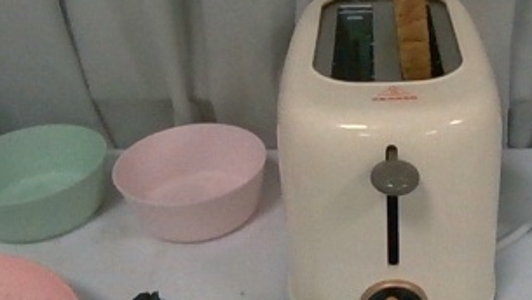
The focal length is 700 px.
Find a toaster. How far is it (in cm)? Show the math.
Pixel: (389, 159)
Opposite edges: (279, 163), (499, 163)
Apparent size = 499 − 279 = 220 px
Real size ≈ 12.0 cm
Distance from the camera = focal length × real size ÷ apparent size = 700 × 12.0 ÷ 220 = 38.2 cm
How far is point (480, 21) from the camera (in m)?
0.533
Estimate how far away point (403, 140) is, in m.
0.353
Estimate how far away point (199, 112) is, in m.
0.616
